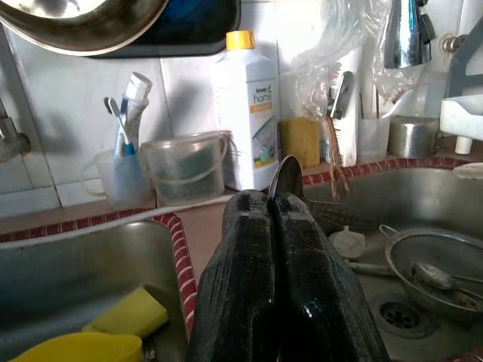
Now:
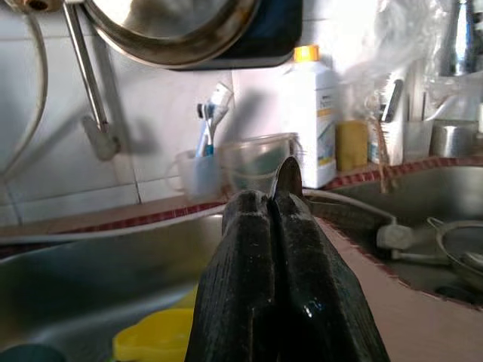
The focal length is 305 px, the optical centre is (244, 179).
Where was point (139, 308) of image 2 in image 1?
[49, 327]
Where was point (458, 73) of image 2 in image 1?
[402, 65]
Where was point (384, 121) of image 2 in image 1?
[333, 117]
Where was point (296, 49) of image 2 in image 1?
[228, 35]
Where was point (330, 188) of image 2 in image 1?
hidden
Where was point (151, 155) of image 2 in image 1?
[68, 155]
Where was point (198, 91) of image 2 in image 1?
[121, 83]
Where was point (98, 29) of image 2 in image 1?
out of view
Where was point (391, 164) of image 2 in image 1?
[344, 164]
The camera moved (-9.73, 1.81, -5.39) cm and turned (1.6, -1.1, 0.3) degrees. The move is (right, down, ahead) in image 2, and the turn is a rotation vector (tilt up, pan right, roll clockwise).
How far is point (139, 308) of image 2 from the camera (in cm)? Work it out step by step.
Same point in image 1: (49, 327)
Lens distortion: small
Without the rotation = (49, 327) rotated by (-1.6, 1.1, -0.3) degrees = (55, 337)
Disparity in x = 55 - 139 = -84 px
Pixels from centre = 55 - 244 = -189 px
Depth = (focal length * move right - pixels from centre * move ahead) / disparity = (305 * (-9.73) - (-189) * (-5.39)) / (-84) = (-2967.65 - 1018.71) / (-84) = -3986.36 / (-84) = 47.5 cm
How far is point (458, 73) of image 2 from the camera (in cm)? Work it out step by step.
Same point in image 1: (402, 65)
Lens distortion: small
Without the rotation = (402, 65) rotated by (-1.6, 1.1, -0.3) degrees = (407, 73)
Disparity in x = 407 - 458 = -51 px
Pixels from centre = 407 - 244 = 163 px
Depth = (focal length * move right - pixels from centre * move ahead) / disparity = (305 * (-9.73) - 163 * (-5.39)) / (-51) = (-2967.65 - (-878.57)) / (-51) = -2089.08 / (-51) = 41.0 cm
